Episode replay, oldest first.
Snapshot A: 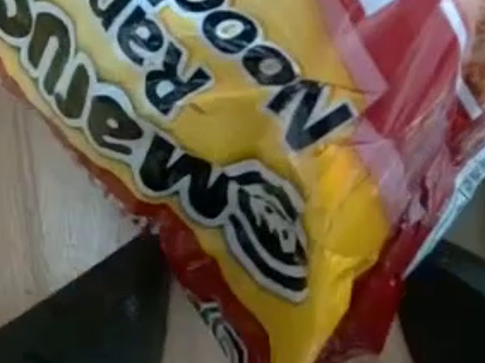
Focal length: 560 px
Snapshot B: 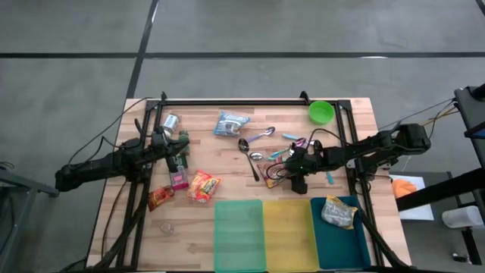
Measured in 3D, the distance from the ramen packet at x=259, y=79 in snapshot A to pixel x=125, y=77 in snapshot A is 0.02 metres.
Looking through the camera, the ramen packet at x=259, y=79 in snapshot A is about 0.07 metres away.
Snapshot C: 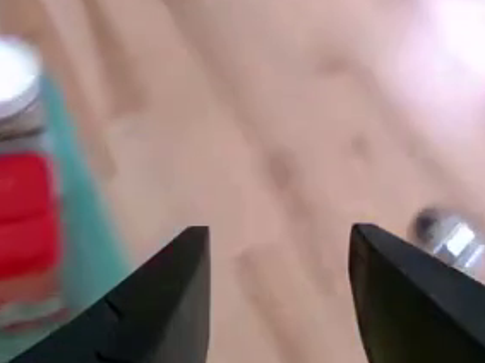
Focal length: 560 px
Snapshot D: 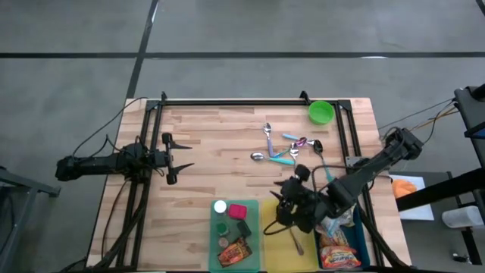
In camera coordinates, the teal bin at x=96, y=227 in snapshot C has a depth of 0.31 metres.
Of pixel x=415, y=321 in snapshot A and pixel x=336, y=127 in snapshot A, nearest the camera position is pixel x=336, y=127 in snapshot A.
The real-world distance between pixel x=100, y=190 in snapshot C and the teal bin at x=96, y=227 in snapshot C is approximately 0.06 metres.
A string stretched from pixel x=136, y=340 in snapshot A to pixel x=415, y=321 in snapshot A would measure 0.05 metres.
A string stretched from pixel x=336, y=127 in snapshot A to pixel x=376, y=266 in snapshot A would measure 0.02 metres.
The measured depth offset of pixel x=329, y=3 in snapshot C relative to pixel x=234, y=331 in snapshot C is 0.16 metres.
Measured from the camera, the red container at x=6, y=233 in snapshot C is 0.25 metres away.
